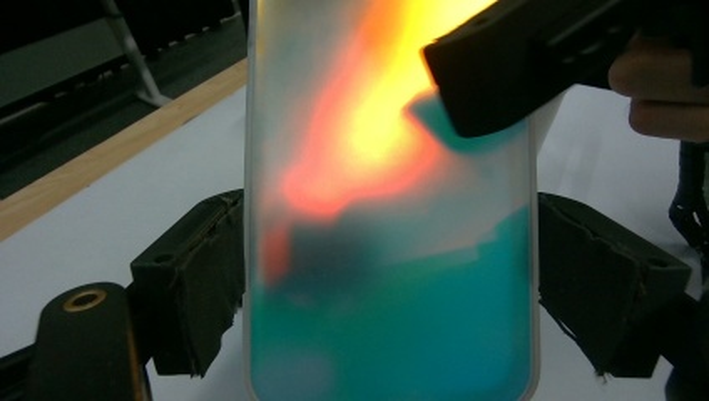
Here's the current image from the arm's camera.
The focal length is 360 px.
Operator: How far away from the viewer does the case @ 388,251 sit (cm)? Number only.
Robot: 8.1
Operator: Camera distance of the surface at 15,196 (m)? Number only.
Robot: 0.385
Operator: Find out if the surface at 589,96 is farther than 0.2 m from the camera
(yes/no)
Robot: yes
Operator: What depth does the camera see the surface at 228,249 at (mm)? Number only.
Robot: 79
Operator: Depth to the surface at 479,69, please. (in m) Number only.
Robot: 0.076
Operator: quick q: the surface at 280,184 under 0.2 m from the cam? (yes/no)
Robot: yes
